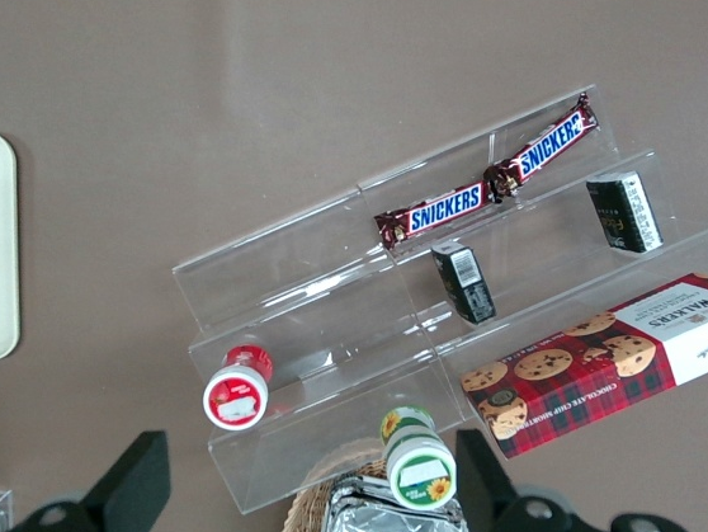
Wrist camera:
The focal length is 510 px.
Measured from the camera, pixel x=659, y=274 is 0.534m away.
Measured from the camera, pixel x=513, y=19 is 0.566m away.
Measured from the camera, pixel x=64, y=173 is 0.557m away.
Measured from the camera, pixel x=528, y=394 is 0.384m away.
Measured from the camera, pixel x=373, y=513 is 0.534m away.
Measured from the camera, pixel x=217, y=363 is 0.553m away.
